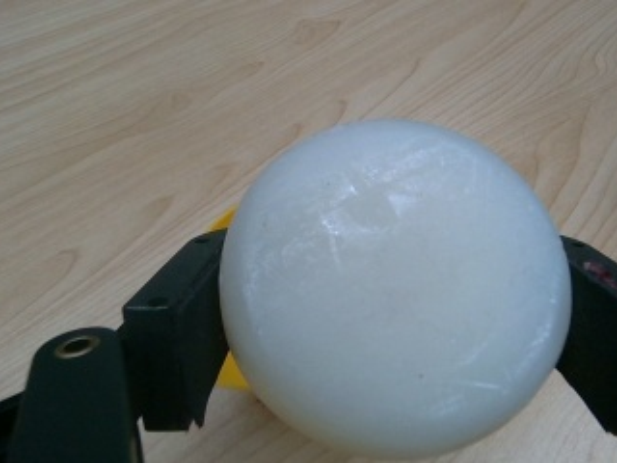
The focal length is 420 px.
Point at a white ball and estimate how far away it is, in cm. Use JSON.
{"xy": [396, 284], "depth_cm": 7.0}
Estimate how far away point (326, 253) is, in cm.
7.1
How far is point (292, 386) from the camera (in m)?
0.068
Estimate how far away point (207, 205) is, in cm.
21.7
